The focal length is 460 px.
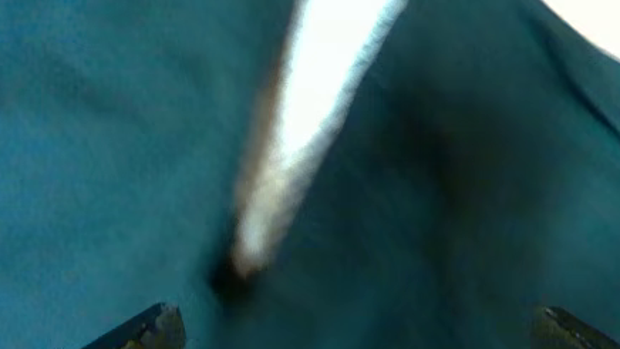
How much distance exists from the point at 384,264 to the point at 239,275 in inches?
2.00

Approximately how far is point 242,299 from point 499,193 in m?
0.095

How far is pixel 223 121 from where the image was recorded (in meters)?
0.159

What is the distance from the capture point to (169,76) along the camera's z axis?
0.161 m

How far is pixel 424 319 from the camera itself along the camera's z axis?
0.154 m

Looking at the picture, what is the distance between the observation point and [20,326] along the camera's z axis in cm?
18.1

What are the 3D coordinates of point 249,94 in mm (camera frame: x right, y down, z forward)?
(-20, -27, 156)

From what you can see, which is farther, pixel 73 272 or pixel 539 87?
pixel 73 272

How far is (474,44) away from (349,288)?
0.294 ft

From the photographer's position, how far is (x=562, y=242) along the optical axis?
142mm

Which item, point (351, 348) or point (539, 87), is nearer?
point (539, 87)

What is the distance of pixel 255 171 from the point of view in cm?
15.9

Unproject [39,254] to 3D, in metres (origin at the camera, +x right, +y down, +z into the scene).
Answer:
(-0.097, 0.029, 0.176)

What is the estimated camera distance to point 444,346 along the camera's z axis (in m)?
0.154

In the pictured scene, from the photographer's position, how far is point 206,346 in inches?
6.61

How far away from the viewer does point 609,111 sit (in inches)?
5.25

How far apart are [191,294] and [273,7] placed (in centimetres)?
10.2

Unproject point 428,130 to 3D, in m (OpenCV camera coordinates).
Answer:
(0.039, -0.014, 0.146)

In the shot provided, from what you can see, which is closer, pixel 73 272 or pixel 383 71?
pixel 383 71

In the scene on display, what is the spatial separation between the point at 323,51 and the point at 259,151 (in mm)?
40

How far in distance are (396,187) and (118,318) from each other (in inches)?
4.31
